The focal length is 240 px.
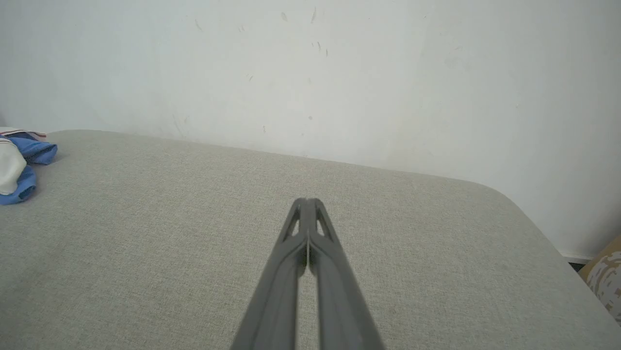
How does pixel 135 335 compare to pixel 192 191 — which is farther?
pixel 192 191

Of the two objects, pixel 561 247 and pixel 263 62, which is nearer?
pixel 263 62

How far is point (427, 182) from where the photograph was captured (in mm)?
469

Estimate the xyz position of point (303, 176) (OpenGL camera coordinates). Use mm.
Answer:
(-10, -4, -431)

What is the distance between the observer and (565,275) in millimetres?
306

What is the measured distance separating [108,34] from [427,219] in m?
0.837

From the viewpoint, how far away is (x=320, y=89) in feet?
1.890

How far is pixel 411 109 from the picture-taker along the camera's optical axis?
567 millimetres

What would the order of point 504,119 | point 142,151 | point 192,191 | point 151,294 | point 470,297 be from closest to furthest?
1. point 151,294
2. point 470,297
3. point 192,191
4. point 142,151
5. point 504,119

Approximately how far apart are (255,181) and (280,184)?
0.042 meters

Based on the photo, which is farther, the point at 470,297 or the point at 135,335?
the point at 470,297

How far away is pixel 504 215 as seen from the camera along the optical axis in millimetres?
408

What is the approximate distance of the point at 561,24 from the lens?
429 millimetres

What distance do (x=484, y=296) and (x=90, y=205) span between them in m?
0.510

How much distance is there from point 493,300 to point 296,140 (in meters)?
0.524

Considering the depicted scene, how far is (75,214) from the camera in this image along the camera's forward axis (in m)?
0.305

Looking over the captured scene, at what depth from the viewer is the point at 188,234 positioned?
29.3 centimetres

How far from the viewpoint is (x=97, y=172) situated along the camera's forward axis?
1.273ft

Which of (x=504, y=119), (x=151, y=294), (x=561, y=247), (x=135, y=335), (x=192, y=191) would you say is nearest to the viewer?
(x=135, y=335)

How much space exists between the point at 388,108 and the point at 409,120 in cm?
6.3

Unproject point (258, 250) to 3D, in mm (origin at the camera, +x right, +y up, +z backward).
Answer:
(-59, -89, -282)

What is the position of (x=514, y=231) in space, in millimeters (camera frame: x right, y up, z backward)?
(327, -91, -370)

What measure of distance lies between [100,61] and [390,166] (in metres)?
0.839
